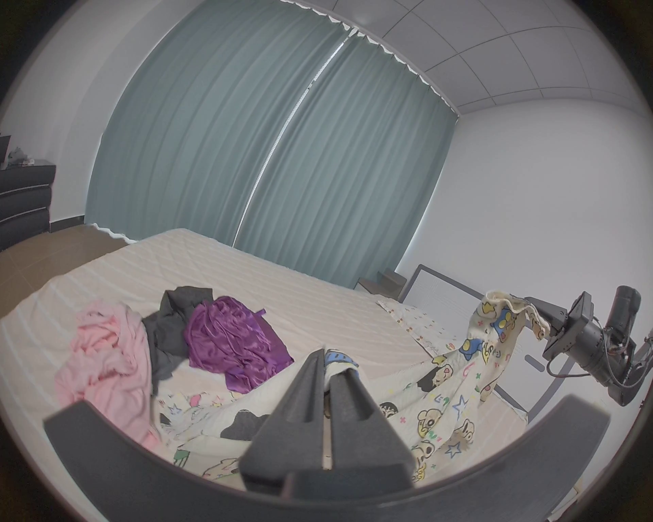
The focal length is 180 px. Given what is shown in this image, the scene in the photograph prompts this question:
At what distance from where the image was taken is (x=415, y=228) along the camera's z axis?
5.957 feet

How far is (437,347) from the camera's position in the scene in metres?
0.811

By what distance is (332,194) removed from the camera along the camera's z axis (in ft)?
4.772

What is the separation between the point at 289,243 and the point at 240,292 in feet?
2.822

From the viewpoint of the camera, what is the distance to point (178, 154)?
1003 mm

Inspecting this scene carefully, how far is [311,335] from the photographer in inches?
24.23

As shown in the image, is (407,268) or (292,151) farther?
(407,268)

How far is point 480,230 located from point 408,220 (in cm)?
75.6

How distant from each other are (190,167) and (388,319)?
1.858 meters

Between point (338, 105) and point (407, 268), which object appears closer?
point (338, 105)

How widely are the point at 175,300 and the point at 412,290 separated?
1.730 meters

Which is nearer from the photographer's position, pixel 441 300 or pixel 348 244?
pixel 441 300

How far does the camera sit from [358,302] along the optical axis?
119.6cm

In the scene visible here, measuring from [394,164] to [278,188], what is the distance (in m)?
1.120

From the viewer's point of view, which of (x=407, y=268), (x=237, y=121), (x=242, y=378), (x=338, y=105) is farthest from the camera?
(x=407, y=268)

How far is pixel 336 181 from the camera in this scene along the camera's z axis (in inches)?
56.18

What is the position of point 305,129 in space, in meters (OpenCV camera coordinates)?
(-0.161, -1.059, 1.215)

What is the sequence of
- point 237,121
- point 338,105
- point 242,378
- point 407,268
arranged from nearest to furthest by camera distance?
point 242,378, point 237,121, point 338,105, point 407,268

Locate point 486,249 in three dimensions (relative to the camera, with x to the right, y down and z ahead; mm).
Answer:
(1231, -83, 1044)

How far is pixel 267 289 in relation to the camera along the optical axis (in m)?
0.818

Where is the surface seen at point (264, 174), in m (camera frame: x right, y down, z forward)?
(-0.476, -0.680, 1.251)

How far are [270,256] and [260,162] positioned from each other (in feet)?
2.525

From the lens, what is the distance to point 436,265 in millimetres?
1440
